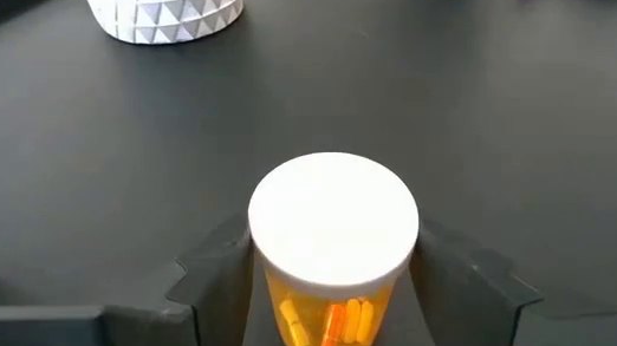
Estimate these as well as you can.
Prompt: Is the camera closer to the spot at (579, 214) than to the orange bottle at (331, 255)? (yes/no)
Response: no

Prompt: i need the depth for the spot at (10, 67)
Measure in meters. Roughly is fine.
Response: roughly 0.27 meters

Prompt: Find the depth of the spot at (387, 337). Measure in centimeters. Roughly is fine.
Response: roughly 14 centimeters

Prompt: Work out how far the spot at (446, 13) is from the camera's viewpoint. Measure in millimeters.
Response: roughly 319 millimeters

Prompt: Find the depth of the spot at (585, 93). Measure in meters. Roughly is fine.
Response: roughly 0.24 meters

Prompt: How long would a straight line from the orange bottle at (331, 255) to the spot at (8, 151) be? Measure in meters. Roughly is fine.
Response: roughly 0.22 meters

